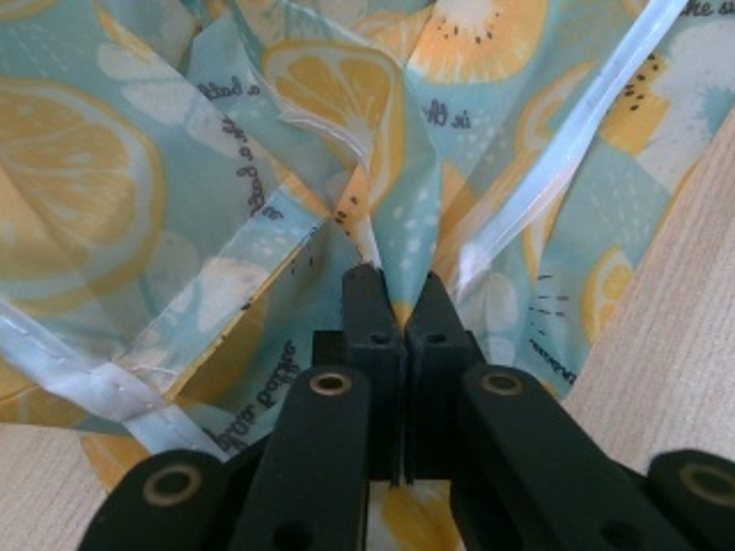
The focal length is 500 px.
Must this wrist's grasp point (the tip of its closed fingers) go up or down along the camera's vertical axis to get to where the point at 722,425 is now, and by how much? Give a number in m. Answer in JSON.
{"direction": "down", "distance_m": 0.028}

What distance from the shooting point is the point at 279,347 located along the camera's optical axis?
0.099 metres

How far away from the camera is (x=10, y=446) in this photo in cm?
11.6

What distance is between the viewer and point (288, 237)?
0.323ft

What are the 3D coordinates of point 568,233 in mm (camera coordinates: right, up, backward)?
(44, 9, -113)

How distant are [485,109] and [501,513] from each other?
90 millimetres

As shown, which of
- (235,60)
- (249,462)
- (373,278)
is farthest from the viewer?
(235,60)

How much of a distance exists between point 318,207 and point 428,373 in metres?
0.046

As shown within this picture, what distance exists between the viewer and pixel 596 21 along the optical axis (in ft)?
0.390

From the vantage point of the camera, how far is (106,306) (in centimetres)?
10.1

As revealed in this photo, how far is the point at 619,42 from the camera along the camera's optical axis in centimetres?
11.6

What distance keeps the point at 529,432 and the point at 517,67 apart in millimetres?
94

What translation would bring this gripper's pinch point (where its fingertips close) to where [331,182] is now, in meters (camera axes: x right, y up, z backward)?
(-0.010, 0.029, 0.000)

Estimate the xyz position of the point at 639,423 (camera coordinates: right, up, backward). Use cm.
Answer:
(6.4, -3.5, -12.1)

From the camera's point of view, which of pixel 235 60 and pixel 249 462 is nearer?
pixel 249 462

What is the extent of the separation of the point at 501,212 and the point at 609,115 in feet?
0.127

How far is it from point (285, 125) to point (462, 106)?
0.139 feet

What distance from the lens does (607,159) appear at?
0.117 m

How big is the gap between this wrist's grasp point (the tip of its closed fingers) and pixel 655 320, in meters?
0.070

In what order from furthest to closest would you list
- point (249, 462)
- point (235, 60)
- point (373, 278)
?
point (235, 60) > point (373, 278) > point (249, 462)

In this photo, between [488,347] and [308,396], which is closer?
[308,396]

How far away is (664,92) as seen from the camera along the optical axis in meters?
0.120

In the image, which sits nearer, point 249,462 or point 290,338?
point 249,462

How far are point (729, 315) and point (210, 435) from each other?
12.5cm

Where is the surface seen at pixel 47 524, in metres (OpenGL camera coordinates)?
(-0.076, -0.059, -0.113)

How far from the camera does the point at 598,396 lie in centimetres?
12.1

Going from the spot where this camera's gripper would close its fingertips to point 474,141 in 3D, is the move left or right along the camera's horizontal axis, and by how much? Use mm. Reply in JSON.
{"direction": "right", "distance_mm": 22}
